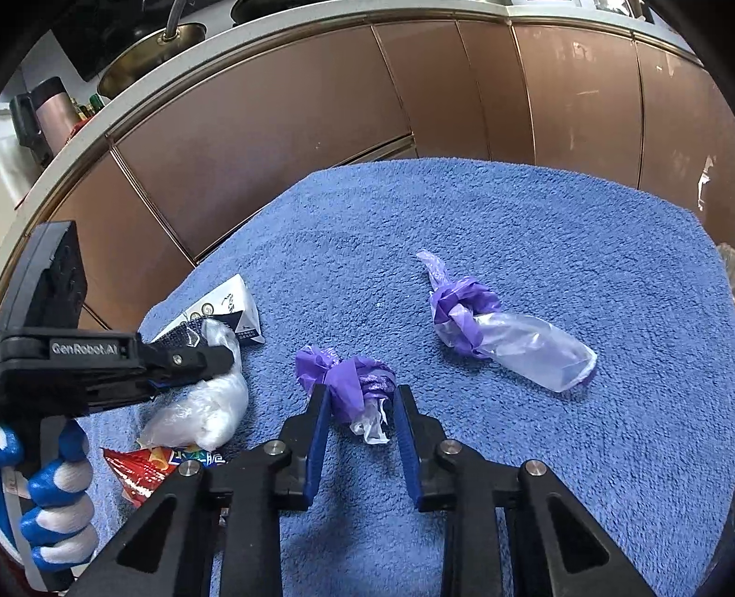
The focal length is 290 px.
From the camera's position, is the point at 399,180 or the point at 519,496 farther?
the point at 399,180

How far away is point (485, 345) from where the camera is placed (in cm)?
12.9

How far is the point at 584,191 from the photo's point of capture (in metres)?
0.201

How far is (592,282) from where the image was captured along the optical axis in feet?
0.471

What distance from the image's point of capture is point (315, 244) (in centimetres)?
27.5

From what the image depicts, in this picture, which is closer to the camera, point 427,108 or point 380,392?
point 380,392

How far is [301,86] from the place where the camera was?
433mm

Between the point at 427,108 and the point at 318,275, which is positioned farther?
the point at 427,108

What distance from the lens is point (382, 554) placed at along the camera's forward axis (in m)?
0.087

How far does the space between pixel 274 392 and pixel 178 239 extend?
454 mm

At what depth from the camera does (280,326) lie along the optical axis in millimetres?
211

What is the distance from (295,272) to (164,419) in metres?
0.169

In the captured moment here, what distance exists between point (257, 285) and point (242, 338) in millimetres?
79

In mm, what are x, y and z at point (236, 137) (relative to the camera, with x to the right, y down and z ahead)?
(-237, -302, 427)

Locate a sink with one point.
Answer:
(148, 53)

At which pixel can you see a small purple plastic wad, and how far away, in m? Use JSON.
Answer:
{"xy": [352, 378], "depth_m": 0.122}

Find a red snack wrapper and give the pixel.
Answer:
(142,467)

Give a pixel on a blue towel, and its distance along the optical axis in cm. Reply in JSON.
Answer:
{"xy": [505, 220], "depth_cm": 20.9}

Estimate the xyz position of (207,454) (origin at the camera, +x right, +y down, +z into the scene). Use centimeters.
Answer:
(-9.5, 9.0, 13.0)

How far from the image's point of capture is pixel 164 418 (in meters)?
0.120

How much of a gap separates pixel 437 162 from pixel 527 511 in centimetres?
34.6
